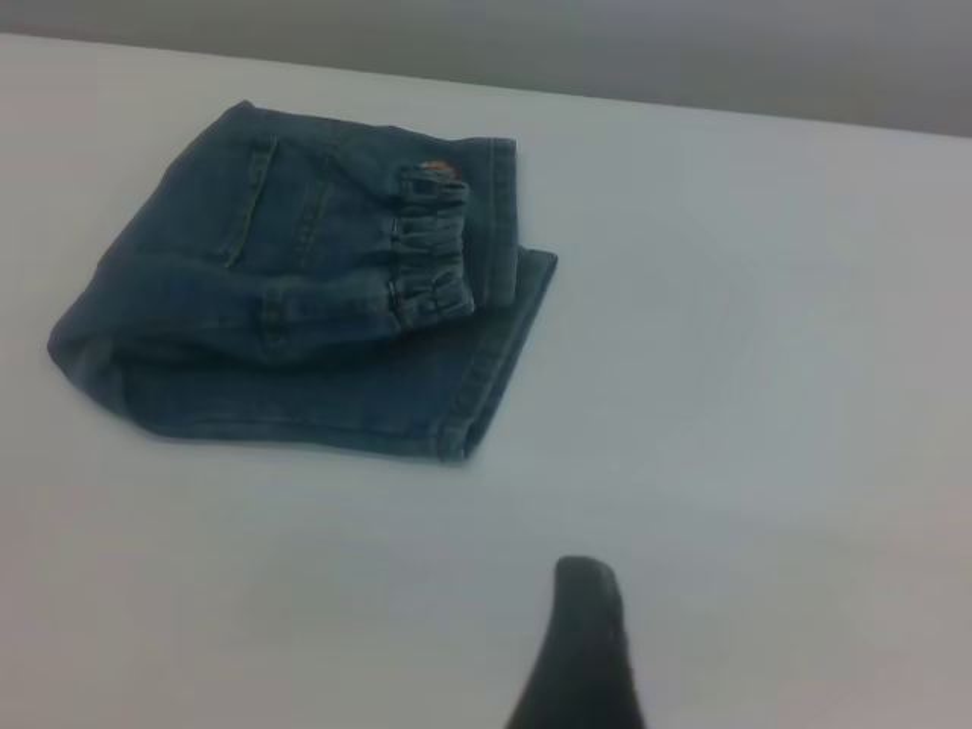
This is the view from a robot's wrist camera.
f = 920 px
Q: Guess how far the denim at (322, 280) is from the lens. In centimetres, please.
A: The camera is 54.6 centimetres from the denim at (322, 280).
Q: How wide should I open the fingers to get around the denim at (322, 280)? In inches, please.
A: 10.7 inches or so.
